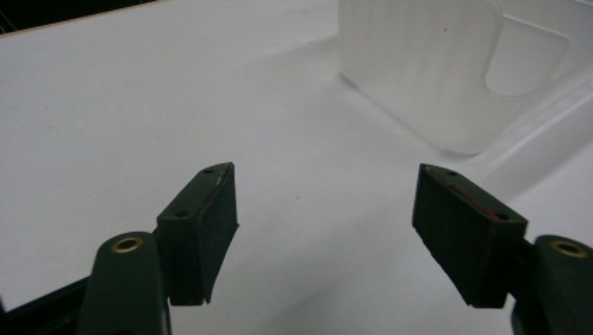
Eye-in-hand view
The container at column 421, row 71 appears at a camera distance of 0.175 metres.
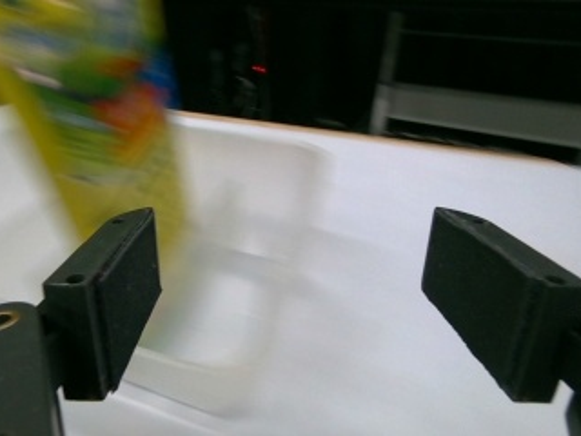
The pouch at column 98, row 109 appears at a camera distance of 0.173 metres.
